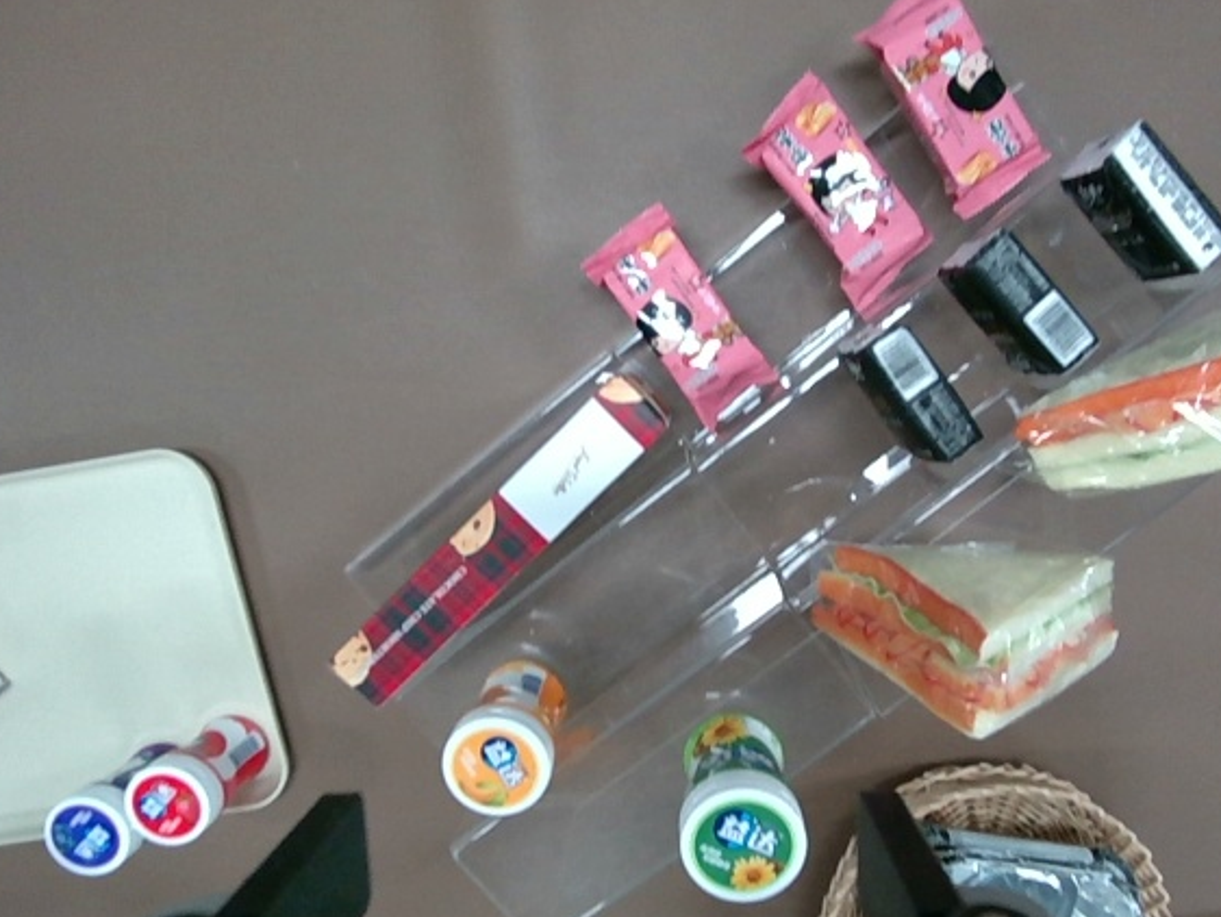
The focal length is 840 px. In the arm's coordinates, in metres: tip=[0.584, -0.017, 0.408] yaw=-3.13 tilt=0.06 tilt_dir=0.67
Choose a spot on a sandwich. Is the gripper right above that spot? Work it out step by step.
Sandwich: pixel (983, 629)
Spot straight below the gripper: (690, 489)
Error right in the image ≈ 0.118 m
Error up in the image ≈ -0.019 m
Image right, in the arm's axes = (cos(yaw), sin(yaw)) = (cos(-3.13), sin(-3.13)) = (-1.000, -0.012)
Image up, in the arm's axes = (-sin(yaw), cos(yaw)) = (0.012, -1.000)
Move = error right × image right + error up × image up = 0.118 × (-1.000, -0.012) + (-0.019) × (0.012, -1.000) = (-0.118, 0.018) m
New position = tip + move = (0.584, -0.017) + (-0.118, 0.018) = (0.466, 0.001) m
Distance to move = √((-0.118)² + 0.018²) = 0.119 m
Lined up (within 0.02 m)? 0.119 ≥ 0.02, so no
